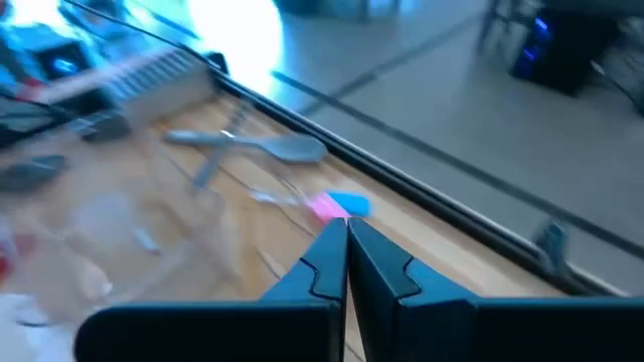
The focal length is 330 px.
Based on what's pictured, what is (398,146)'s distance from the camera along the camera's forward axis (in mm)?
1858

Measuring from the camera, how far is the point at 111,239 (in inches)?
15.90

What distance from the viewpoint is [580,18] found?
1965 millimetres

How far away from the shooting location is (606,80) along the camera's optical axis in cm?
222.3

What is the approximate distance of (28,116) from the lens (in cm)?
55.1

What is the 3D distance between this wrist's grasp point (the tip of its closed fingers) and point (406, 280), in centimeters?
4.3

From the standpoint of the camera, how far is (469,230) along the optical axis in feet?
1.31

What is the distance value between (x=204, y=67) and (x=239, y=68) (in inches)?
83.87

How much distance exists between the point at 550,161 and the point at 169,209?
6.478 feet

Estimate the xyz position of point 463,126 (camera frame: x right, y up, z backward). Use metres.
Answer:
(0.872, 0.323, -2.008)

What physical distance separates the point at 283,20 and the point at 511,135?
2.43 m

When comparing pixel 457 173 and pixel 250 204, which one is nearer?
pixel 250 204

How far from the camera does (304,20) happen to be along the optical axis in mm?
3284

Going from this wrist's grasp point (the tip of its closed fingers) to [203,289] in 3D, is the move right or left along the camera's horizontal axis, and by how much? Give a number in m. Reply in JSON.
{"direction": "left", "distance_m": 0.138}

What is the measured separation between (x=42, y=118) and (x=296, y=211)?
0.48 m

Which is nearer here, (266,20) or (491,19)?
(491,19)

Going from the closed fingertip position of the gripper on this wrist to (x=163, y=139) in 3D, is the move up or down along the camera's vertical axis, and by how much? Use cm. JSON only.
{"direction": "up", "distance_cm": 8.5}

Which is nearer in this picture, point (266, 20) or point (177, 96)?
point (177, 96)

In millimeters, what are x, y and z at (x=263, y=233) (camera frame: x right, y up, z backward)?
(-71, -68, -409)

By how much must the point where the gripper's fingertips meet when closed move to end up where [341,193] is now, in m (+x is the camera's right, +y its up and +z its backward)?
(0.018, -0.001, -0.340)

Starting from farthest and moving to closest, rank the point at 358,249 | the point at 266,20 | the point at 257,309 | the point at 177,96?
1. the point at 266,20
2. the point at 177,96
3. the point at 358,249
4. the point at 257,309

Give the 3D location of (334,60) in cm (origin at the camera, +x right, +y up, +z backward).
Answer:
(11.0, 94.3, -262.5)

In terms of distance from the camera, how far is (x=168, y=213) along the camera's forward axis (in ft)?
1.42

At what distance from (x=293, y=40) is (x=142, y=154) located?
269.5cm

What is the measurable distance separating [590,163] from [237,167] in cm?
201.3

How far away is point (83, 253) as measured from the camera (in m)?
0.39

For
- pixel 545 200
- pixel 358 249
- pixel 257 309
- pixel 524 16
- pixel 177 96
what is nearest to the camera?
pixel 257 309
